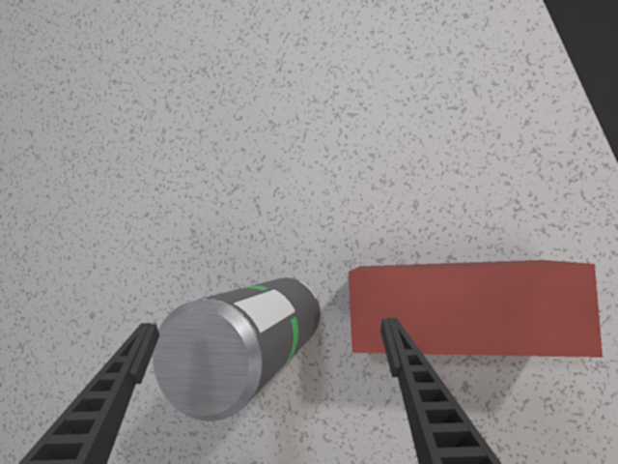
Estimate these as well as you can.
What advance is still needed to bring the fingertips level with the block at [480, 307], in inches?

2 in

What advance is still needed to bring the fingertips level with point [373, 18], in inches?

9 in

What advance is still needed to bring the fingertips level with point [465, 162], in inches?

6 in

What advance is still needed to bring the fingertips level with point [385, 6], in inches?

9 in

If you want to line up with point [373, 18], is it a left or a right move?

right

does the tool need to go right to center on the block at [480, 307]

yes

